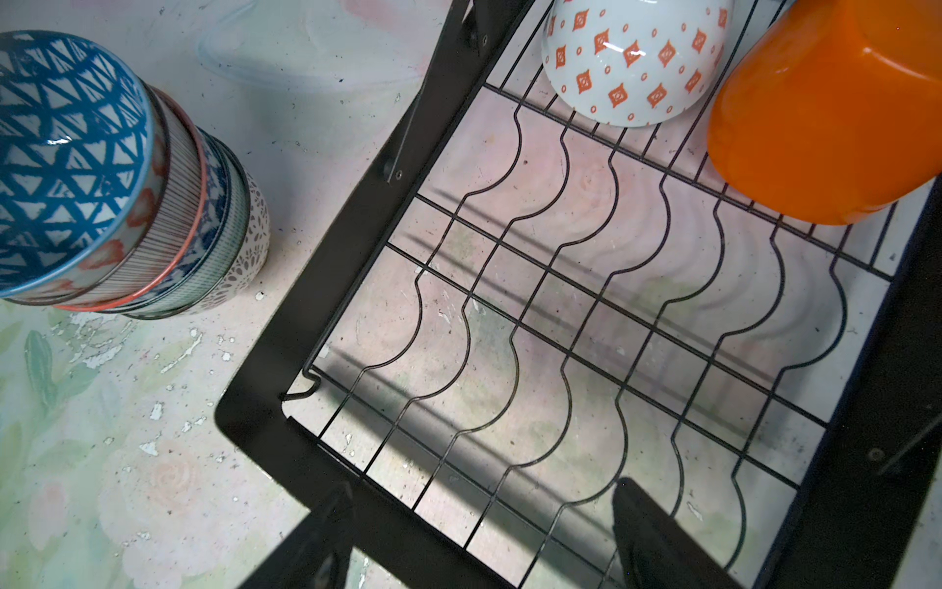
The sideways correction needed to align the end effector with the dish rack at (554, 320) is 53 millimeters right.
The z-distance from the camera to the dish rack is 221 millimeters.
